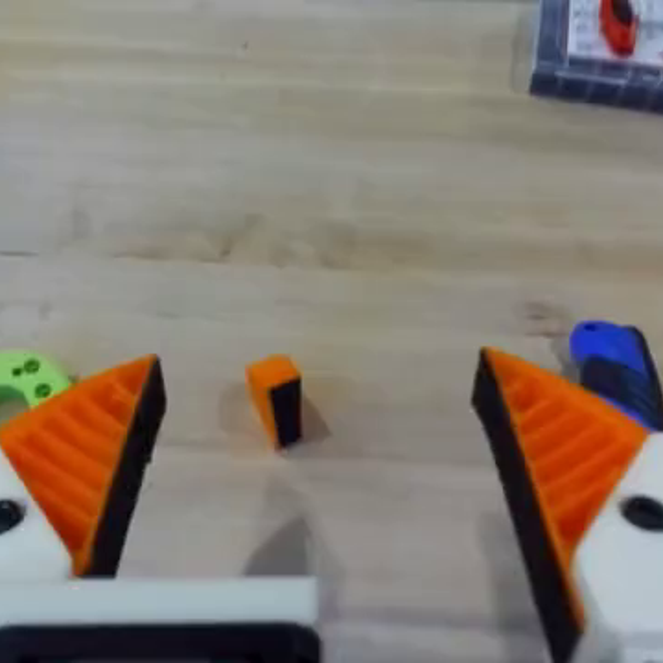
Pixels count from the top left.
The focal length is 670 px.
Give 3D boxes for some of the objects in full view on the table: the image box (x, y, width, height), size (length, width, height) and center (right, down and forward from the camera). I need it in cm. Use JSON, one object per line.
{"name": "orange and black block", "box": [247, 355, 55, 94], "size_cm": [3.0, 2.2, 8.8], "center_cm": [-3.0, 4.1, 37.4]}

